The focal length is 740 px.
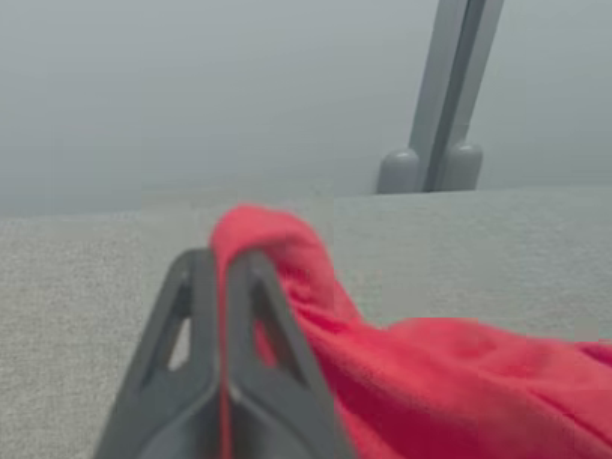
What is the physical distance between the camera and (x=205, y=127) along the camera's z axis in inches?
26.87

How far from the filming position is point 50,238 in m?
0.38

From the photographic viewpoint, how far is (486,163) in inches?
31.70

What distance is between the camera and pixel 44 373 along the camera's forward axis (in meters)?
0.29

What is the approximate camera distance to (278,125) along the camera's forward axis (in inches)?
27.63

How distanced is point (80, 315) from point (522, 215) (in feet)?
0.84

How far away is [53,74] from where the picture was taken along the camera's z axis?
61.7cm

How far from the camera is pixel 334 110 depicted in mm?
707

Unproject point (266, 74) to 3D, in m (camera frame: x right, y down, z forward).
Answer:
(-0.036, -0.140, 0.666)

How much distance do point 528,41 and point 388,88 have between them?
14.4 cm

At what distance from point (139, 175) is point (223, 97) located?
0.11m

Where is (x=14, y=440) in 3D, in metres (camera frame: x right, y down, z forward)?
(-0.106, 0.077, 0.262)

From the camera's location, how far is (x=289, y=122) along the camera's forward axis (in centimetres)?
70.3

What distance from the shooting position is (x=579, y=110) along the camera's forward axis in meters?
0.79

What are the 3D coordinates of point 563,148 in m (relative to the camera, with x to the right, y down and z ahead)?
(0.273, -0.087, 0.814)
